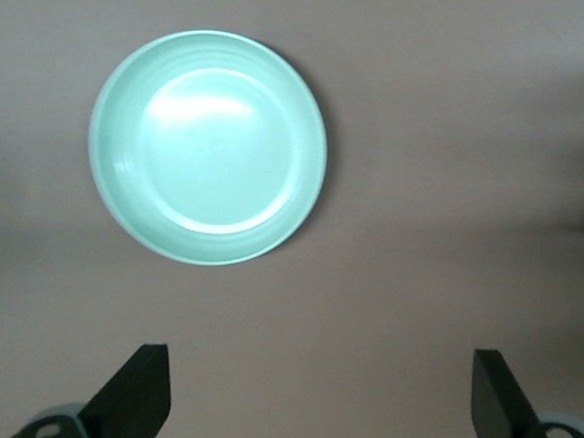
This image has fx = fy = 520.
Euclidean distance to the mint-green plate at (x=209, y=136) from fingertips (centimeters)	32.6
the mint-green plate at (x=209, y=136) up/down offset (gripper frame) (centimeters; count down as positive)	-7.7
